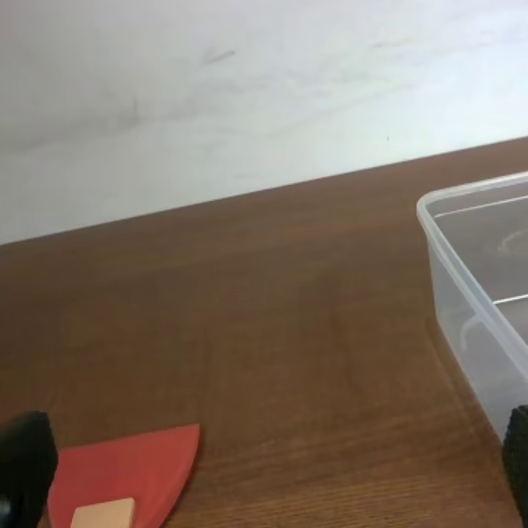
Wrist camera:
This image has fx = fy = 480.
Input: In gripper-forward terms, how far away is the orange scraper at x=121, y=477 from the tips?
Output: about 126 mm
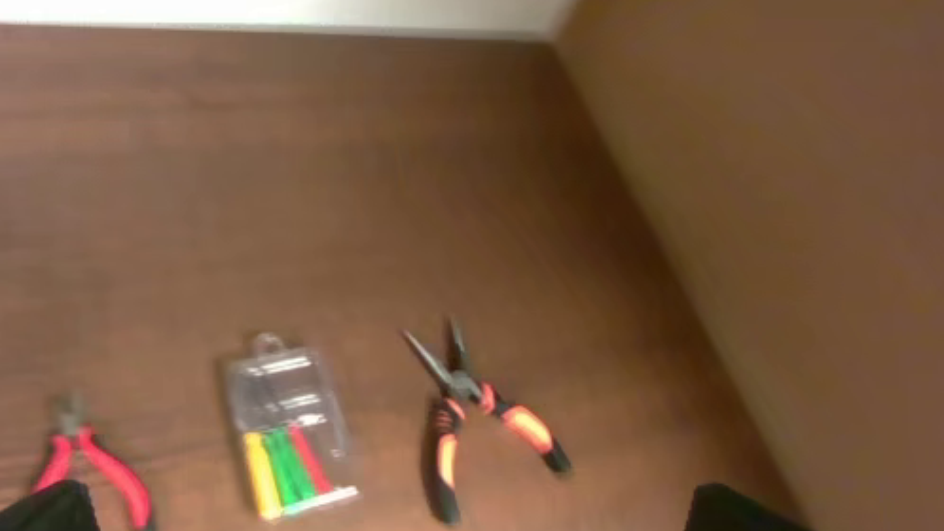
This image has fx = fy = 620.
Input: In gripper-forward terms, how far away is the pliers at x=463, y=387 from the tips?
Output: about 337 mm
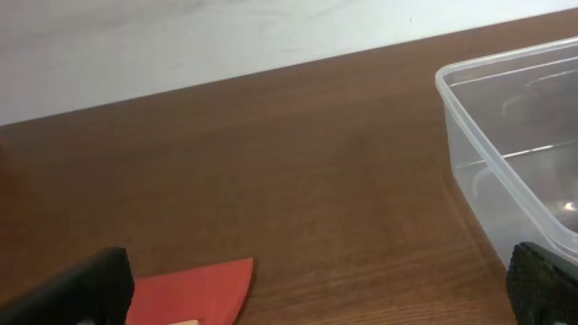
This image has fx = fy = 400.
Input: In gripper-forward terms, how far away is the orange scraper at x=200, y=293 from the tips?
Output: about 132 mm
